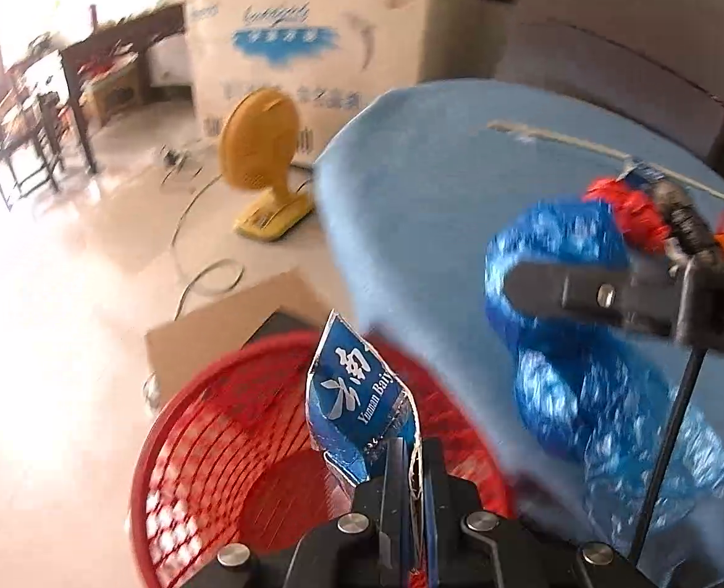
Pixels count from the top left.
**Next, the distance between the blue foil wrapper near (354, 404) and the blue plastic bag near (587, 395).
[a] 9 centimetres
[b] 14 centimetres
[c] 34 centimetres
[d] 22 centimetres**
[a]

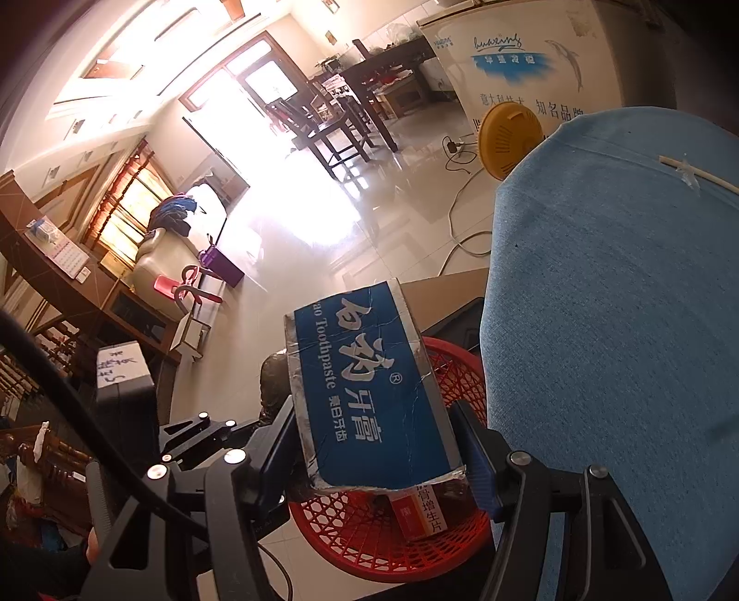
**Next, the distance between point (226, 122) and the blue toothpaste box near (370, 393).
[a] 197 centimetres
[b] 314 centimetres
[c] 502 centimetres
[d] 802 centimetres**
[c]

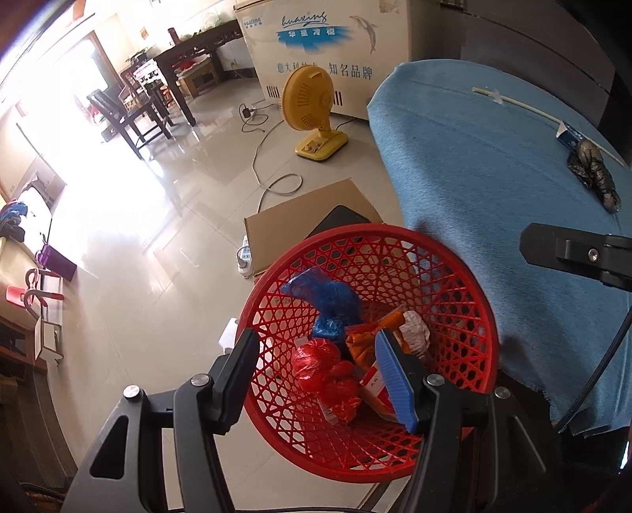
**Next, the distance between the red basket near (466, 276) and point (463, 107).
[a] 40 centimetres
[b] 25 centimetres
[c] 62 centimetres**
[b]

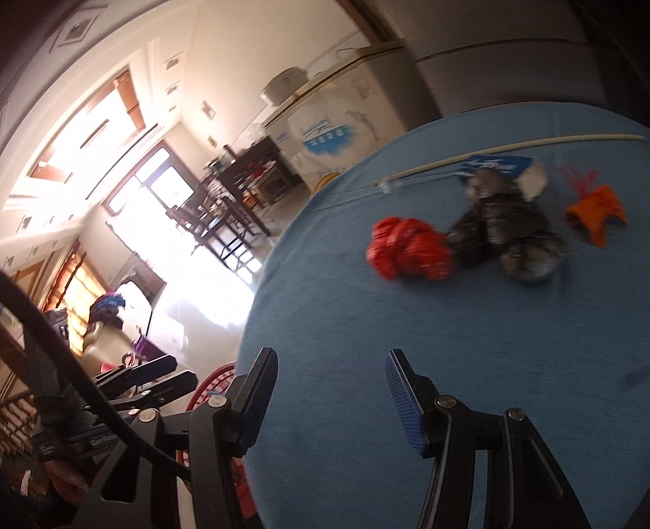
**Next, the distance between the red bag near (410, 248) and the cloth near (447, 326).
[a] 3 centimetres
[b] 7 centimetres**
[b]

